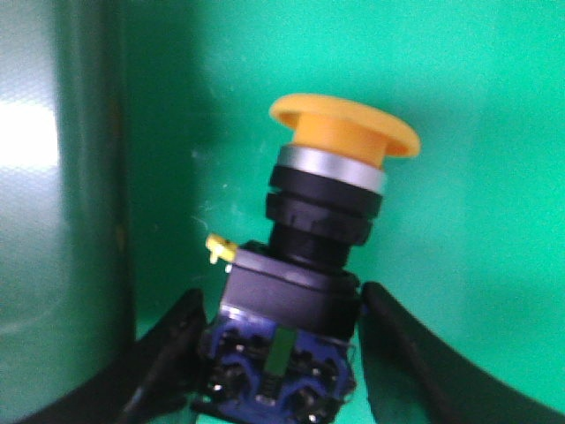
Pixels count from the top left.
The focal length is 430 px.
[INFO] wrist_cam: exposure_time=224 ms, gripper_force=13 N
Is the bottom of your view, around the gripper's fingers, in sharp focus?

No, the fingers at the bottom look blurry.

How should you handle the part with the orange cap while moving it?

Grip its black body gently but firmly.

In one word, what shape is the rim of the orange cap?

Round

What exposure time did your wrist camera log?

224 ms

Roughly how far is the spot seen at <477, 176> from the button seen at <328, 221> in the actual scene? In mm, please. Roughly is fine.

roughly 80 mm

